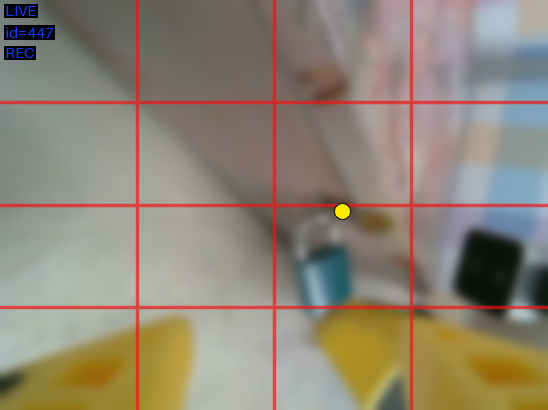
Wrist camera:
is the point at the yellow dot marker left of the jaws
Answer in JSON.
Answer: {"value": false}
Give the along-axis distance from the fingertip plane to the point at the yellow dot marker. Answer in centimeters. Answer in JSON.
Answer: {"value_cm": 7.2}
